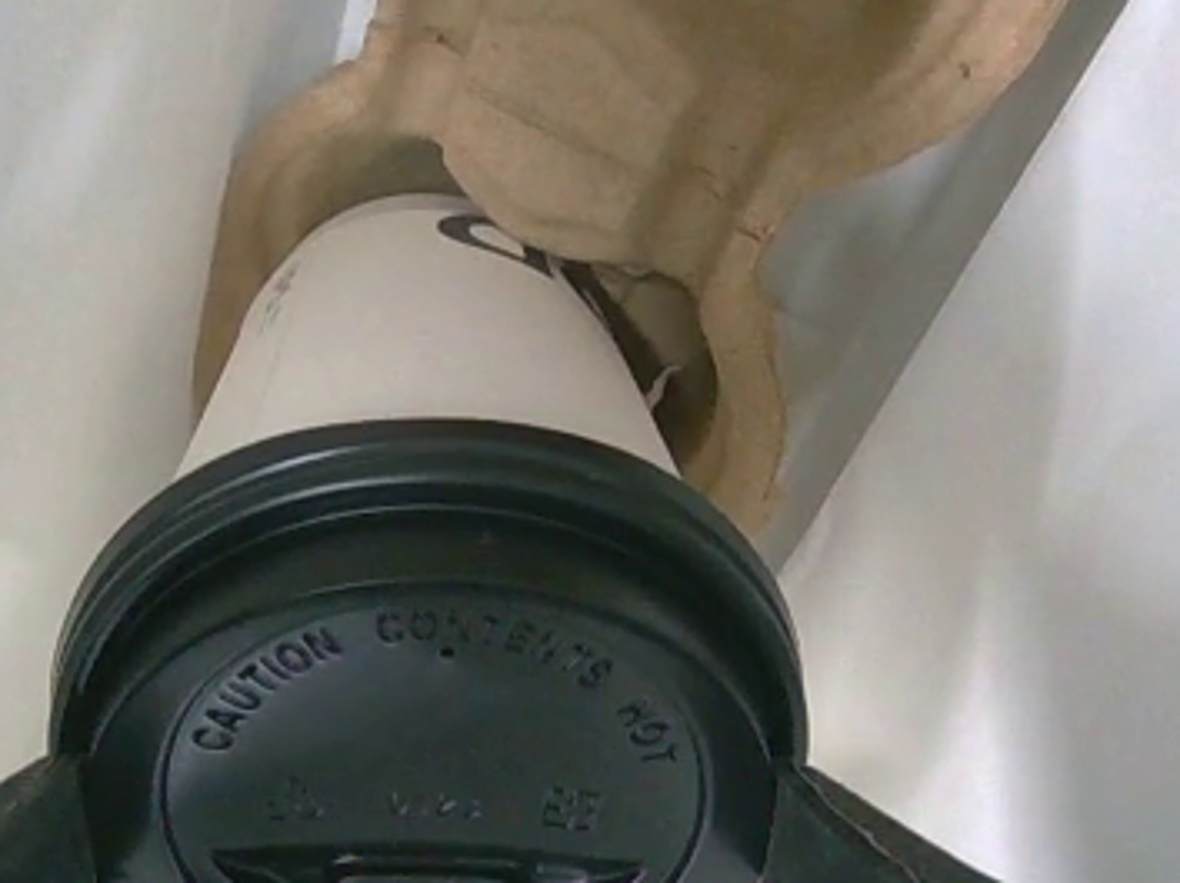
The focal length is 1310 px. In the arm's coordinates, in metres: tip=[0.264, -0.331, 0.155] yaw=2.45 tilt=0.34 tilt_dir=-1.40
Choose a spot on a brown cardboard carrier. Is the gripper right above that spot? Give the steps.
Brown cardboard carrier: pixel (638, 61)
Where the gripper would land: (431, 789)
Error right in the picture ~ 0.002 m
Error up in the picture ~ 0.051 m
Picture right, in the arm's axes = (cos(yaw), sin(yaw)) = (cos(2.45), sin(2.45)) = (-0.770, 0.638)
Picture up, in the arm's axes = (-sin(yaw), cos(yaw)) = (-0.638, -0.770)
Move = error right * picture right + error up * picture up = 0.002 * (-0.770, 0.638) + 0.051 * (-0.638, -0.770) = (-0.034, -0.038) m
New position = tip + move = (0.264, -0.331) + (-0.034, -0.038) = (0.230, -0.369) m
Length of the move = sqrt((-0.034)**2 + (-0.038)**2) = 0.051 m
Lined up (within 0.02 m)? 0.051 >= 0.02, so no
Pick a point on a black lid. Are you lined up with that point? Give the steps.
Black lid: pixel (428, 701)
Where the gripper would land: (431, 789)
Error right in the picture ~ 0.002 m
Error up in the picture ~ 0.021 m
Picture right, in the arm's axes = (cos(yaw), sin(yaw)) = (cos(2.45), sin(2.45)) = (-0.770, 0.638)
Picture up, in the arm's axes = (-sin(yaw), cos(yaw)) = (-0.638, -0.770)
Move = error right * picture right + error up * picture up = 0.002 * (-0.770, 0.638) + 0.021 * (-0.638, -0.770) = (-0.015, -0.015) m
New position = tip + move = (0.264, -0.331) + (-0.015, -0.015) = (0.249, -0.346) m
Length of the move = sqrt((-0.015)**2 + (-0.015)**2) = 0.021 m
Lined up (within 0.02 m)? 0.021 >= 0.02, so no
